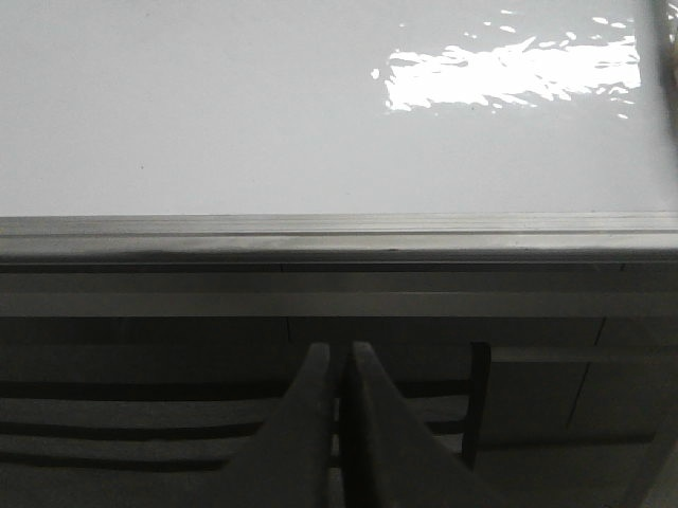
the spot at (580, 151) ↔ the spot at (33, 47) distance (mm): 282
sensor-to-spot at (33, 47) distance (mm): 276
the spot at (136, 253) z-depth (mm): 242
the spot at (424, 252) distance from lens (mm): 240
lens-to-spot at (318, 242) distance (mm): 240
camera depth of the spot at (420, 197) (mm): 252
Euclidean the spot at (318, 242)–the spot at (136, 253) (mm): 84
range to the spot at (580, 151) (mm): 251
